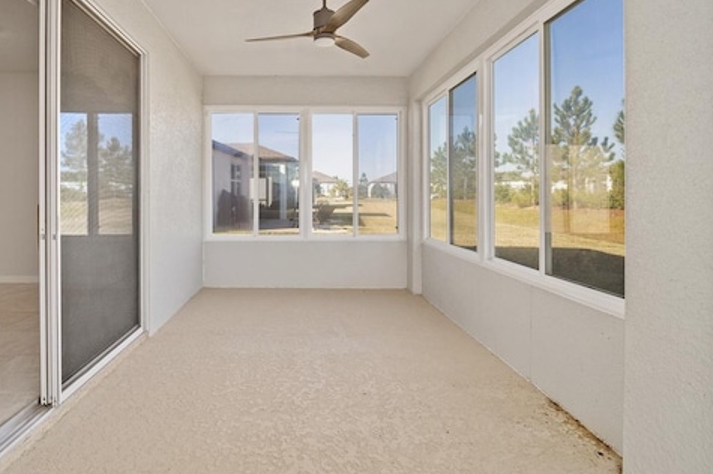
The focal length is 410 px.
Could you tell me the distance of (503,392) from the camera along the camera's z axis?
269cm

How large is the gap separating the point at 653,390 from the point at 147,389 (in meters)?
2.55

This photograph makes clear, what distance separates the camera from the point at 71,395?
7.42 feet

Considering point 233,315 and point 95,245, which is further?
point 233,315

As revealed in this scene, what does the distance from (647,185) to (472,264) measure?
6.61ft

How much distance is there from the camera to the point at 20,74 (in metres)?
4.82

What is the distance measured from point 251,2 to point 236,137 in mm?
2306

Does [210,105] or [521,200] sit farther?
[210,105]

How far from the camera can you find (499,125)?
3.33m

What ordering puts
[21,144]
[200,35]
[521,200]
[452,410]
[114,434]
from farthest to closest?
[21,144] > [200,35] > [521,200] > [452,410] > [114,434]

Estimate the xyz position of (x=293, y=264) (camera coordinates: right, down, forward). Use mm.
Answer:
(-853, 351, 5333)

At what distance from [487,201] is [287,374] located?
82.2 inches

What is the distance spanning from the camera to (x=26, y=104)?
4.87 meters

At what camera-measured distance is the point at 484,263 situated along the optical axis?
3475 millimetres

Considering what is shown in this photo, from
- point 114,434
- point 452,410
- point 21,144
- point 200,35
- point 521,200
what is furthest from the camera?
point 21,144

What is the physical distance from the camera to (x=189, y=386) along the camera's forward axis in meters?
2.52

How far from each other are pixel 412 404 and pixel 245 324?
1888mm

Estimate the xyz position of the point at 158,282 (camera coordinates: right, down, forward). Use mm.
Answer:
(-1790, 407, 3512)

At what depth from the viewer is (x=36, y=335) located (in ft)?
10.5

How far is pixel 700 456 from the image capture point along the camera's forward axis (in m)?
1.64

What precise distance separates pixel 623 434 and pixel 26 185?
6.58 meters

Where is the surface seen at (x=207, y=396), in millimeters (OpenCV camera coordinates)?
(-890, 939, 2402)

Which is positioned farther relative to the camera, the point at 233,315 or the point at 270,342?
the point at 233,315
